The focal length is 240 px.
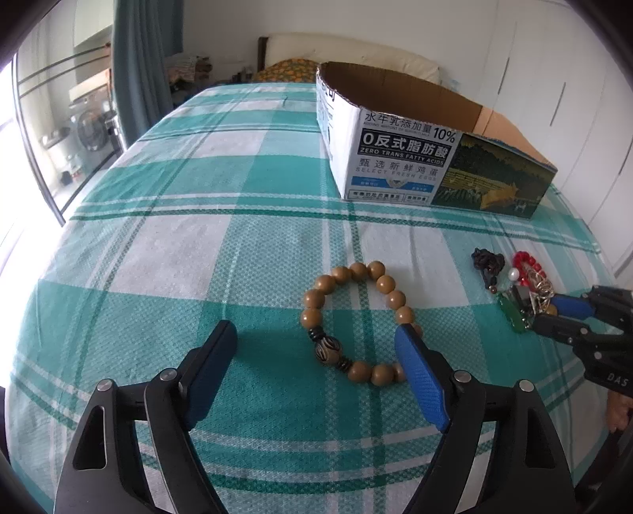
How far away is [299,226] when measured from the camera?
17.1 centimetres

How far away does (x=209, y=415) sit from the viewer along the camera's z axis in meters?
0.09

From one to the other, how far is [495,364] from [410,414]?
71mm

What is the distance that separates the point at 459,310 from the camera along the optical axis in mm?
138

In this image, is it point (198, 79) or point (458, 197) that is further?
point (198, 79)

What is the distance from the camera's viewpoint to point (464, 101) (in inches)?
10.82

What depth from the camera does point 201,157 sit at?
0.23m

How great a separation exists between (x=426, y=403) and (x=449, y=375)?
1.3 centimetres

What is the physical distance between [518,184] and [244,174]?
28.2 centimetres

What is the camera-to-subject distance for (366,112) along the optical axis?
0.449 ft

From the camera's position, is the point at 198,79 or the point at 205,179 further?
the point at 198,79

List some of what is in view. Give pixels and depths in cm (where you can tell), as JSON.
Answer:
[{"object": "cardboard box", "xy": [400, 158], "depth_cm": 16.5}, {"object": "checked bedspread", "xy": [178, 245], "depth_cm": 15.0}, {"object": "wooden bead bracelet", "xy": [356, 316]}]

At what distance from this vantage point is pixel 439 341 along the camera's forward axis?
0.12 metres

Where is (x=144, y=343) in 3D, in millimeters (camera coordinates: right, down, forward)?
(-93, 45, 105)

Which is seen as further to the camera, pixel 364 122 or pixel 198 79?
pixel 198 79

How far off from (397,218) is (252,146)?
179mm

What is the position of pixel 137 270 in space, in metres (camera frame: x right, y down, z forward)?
(-0.120, 0.005, 0.134)

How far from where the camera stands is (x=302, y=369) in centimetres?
11.0
